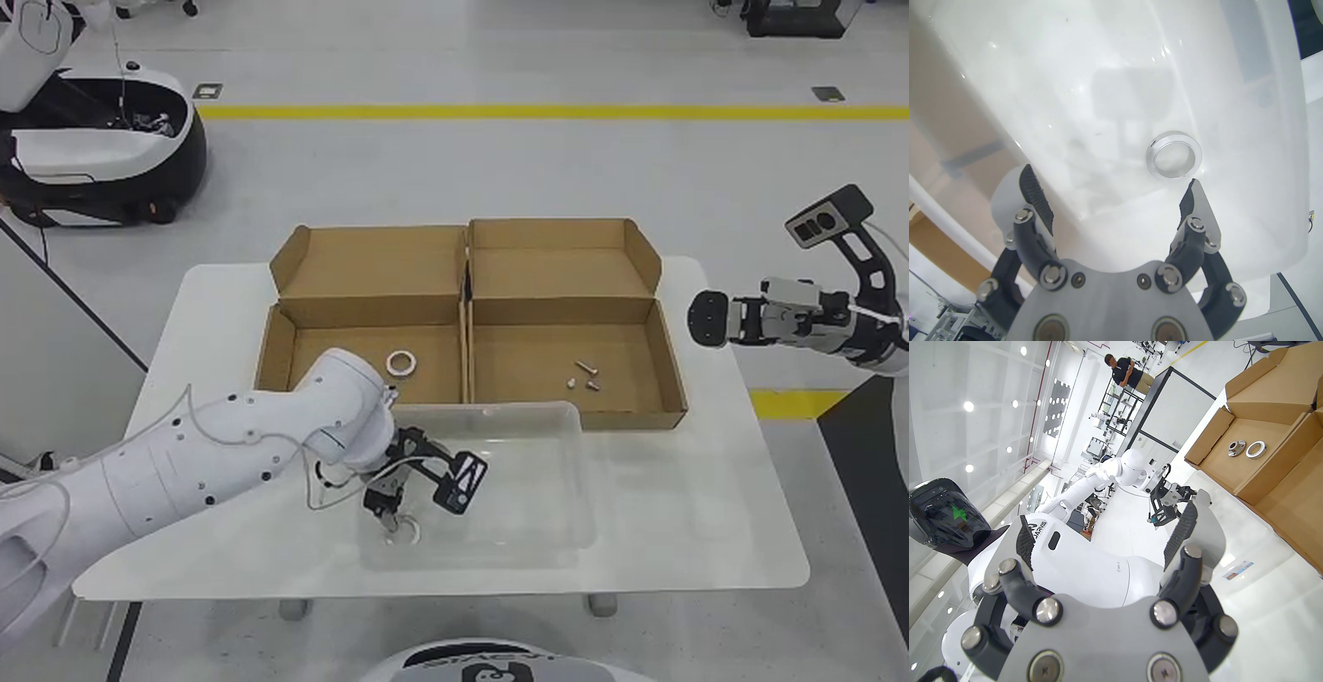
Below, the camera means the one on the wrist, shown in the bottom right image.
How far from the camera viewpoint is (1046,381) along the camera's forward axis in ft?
19.26

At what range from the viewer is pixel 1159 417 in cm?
92.9

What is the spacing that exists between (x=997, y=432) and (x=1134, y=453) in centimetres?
623.3

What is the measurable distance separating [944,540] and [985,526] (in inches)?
4.15

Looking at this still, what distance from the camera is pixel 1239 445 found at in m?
0.45

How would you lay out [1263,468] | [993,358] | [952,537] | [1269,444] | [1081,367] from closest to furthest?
[1263,468]
[1269,444]
[952,537]
[993,358]
[1081,367]

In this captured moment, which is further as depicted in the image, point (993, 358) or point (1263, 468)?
point (993, 358)

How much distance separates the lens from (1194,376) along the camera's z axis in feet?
8.18

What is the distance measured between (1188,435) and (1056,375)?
7.22m

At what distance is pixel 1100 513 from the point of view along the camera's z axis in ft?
19.34

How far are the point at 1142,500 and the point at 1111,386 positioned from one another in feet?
17.25

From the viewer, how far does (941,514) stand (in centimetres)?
40.8

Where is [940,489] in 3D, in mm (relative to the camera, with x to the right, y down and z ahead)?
(-464, -50, 414)

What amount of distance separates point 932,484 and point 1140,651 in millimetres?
612

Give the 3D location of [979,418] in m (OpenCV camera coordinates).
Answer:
(-3.579, -2.493, 4.206)

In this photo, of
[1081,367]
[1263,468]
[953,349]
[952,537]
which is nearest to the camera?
[1263,468]

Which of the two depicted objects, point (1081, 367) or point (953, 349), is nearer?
point (953, 349)

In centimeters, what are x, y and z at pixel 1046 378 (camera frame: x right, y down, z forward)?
(-235.4, -503.5, 582.8)

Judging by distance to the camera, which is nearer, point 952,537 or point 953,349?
point 952,537

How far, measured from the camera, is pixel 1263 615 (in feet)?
0.85

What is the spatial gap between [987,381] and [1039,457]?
320.1cm

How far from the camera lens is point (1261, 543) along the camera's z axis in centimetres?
31.2

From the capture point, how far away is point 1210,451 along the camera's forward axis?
1.890ft
